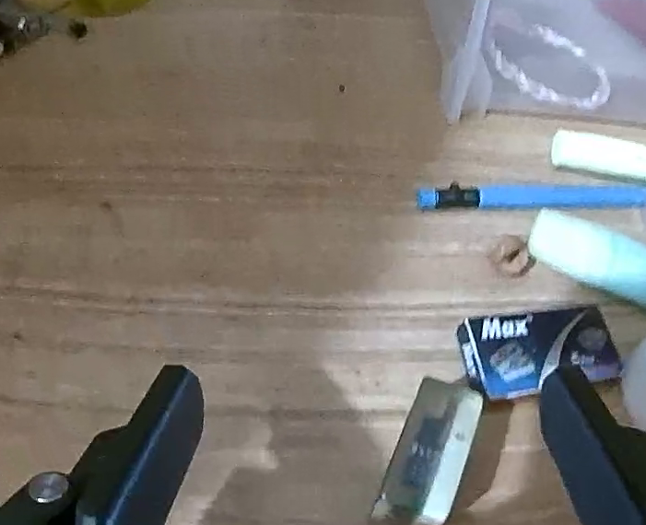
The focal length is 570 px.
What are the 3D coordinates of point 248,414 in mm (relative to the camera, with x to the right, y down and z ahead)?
(-21, 42, 154)

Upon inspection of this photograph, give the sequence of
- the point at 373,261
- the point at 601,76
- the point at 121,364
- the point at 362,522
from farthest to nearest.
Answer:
the point at 601,76, the point at 373,261, the point at 121,364, the point at 362,522

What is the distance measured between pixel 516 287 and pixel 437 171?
5.9 cm

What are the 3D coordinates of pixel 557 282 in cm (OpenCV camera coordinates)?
(8.1, 0.8, 18.5)

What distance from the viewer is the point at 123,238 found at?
0.623 ft

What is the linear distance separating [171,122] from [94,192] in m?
0.047

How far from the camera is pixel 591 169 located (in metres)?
0.213

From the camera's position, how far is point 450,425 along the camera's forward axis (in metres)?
0.128

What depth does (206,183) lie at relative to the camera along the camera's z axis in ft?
0.680

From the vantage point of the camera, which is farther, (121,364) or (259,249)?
(259,249)

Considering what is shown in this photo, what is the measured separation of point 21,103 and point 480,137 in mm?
211

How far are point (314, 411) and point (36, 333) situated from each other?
3.62 inches

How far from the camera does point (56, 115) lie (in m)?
0.229

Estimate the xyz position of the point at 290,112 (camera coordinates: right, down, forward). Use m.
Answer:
(-0.014, -0.063, 0.234)

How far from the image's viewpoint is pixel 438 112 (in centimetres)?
23.9

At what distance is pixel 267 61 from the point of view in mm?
258

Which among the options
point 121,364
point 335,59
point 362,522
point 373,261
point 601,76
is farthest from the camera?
point 335,59

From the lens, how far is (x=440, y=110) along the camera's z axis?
0.240 meters

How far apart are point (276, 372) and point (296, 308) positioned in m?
0.023

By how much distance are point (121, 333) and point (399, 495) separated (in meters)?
0.098

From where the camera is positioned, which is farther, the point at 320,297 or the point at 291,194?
the point at 291,194

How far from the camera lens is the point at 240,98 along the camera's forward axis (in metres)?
0.238

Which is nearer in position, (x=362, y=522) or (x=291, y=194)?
(x=362, y=522)
